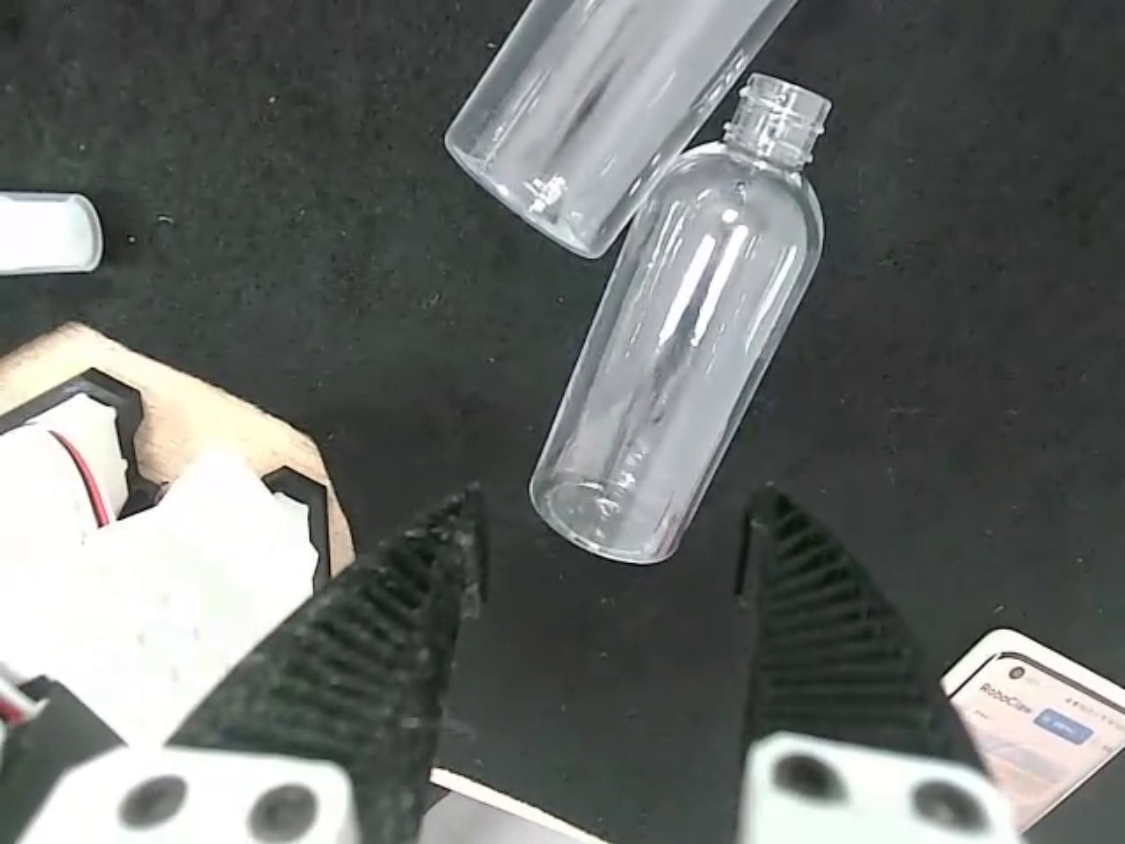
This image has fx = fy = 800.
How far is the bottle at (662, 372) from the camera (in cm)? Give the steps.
Real span ≈ 11.2 cm
Edges: (577, 545), (802, 89)
Span in the image = √((802 − 577)² + (545 − 89)²) = 508 px
Distance = focal length × real span / span in the image = 800 × 11.2 / 508 = 17.6 cm
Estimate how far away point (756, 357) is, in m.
0.179
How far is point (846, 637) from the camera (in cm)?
9.7
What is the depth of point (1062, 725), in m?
0.267
